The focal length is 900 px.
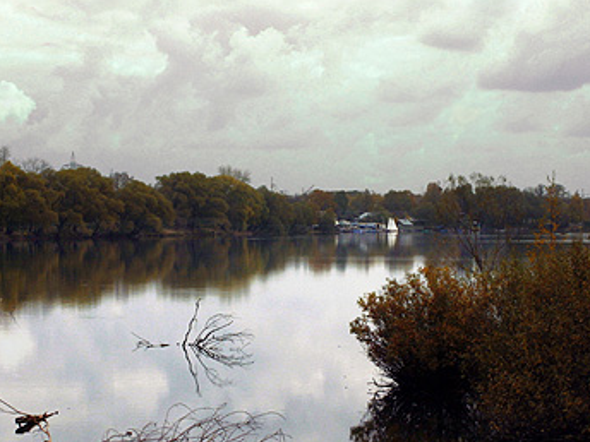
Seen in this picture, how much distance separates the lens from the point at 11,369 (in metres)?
22.9

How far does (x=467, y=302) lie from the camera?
728 inches

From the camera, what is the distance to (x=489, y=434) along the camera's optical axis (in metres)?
16.2

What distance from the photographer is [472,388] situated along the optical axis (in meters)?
18.9

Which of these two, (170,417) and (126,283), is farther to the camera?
(126,283)

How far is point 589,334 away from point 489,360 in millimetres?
2454

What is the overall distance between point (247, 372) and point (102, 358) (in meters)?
4.21

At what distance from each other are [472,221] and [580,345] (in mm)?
14612

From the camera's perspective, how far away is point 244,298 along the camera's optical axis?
41.9 m

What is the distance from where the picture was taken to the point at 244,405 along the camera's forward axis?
19306 mm

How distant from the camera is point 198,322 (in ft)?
105

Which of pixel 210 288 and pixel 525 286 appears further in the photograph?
pixel 210 288

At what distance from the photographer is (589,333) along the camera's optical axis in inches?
565

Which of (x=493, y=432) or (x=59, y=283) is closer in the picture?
(x=493, y=432)

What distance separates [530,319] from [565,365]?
4.69ft

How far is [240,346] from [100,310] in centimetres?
1027

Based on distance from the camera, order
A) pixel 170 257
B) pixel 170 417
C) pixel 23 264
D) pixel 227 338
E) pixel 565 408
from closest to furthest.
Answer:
pixel 565 408, pixel 170 417, pixel 227 338, pixel 23 264, pixel 170 257

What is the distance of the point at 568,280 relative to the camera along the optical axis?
15.7 m

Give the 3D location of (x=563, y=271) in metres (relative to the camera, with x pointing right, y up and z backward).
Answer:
(4.75, -0.90, -16.07)

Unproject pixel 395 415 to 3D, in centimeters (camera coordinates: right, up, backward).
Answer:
(205, -400, -1841)

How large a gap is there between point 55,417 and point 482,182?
17.3 m

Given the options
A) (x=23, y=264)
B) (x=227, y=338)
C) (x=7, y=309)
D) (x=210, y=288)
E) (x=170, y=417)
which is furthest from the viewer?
(x=23, y=264)

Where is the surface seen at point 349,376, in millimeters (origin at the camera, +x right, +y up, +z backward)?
(1372, -3960, -22859)
